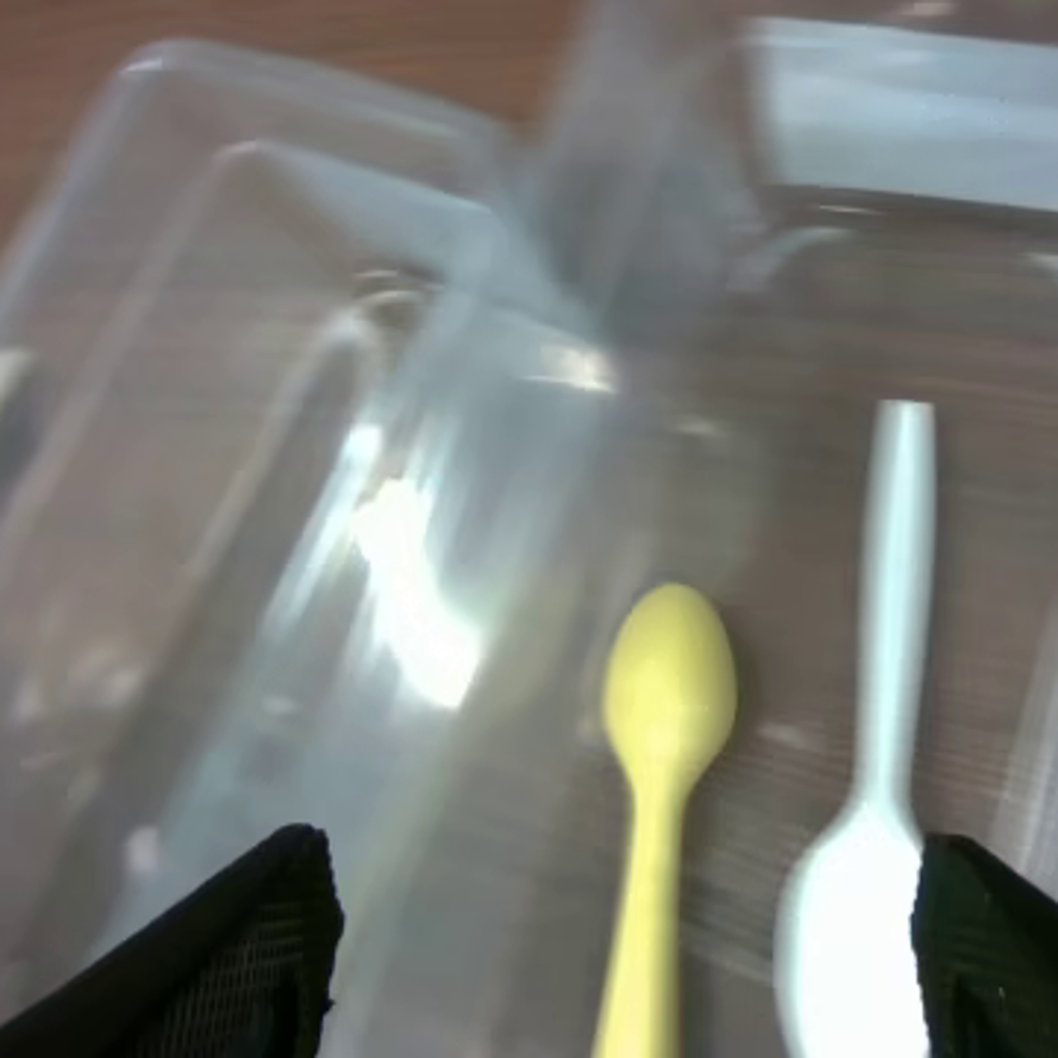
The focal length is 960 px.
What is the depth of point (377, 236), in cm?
29.8
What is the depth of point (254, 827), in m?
0.295
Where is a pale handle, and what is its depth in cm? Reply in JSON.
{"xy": [897, 574], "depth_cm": 24.0}
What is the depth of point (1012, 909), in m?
0.074
